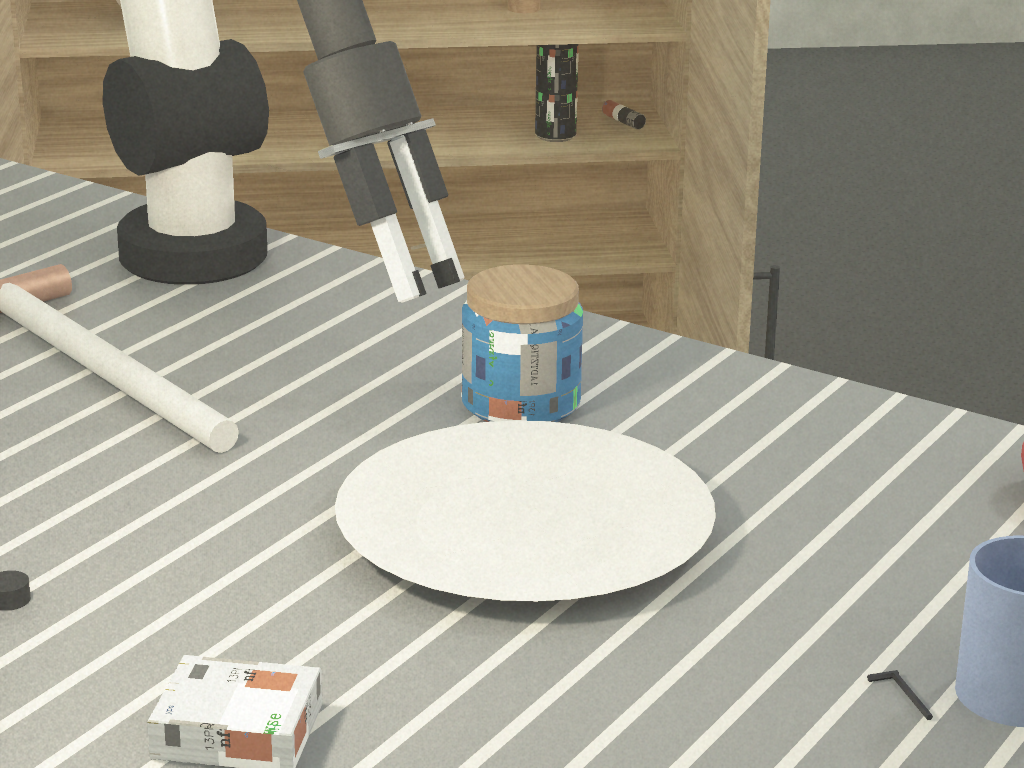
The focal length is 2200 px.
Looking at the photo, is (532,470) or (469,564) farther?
(532,470)

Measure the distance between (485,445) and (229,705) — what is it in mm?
382

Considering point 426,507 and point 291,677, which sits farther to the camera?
point 426,507

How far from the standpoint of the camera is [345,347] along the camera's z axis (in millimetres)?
1748

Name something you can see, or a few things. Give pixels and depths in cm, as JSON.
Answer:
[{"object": "jar", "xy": [522, 344], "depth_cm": 158.5}, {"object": "hex key", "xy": [903, 687], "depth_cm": 130.4}]

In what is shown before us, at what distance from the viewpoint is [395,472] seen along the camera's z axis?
152.5 centimetres

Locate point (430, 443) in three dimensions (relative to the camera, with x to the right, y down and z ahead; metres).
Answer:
(-0.058, 0.042, 1.560)

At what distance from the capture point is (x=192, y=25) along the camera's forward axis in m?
1.814

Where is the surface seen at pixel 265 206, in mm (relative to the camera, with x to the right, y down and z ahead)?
(-331, -238, 2954)

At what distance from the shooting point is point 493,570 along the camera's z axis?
142.2 centimetres

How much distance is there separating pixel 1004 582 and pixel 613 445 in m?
0.343

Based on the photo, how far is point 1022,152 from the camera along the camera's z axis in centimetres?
422.1

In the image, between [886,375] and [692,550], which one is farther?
[886,375]

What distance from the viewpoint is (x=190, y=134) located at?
71.44 inches

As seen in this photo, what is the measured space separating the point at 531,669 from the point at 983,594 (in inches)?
10.66

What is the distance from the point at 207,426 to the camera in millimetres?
1569

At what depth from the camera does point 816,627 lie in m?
1.371

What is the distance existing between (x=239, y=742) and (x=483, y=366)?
45.7cm
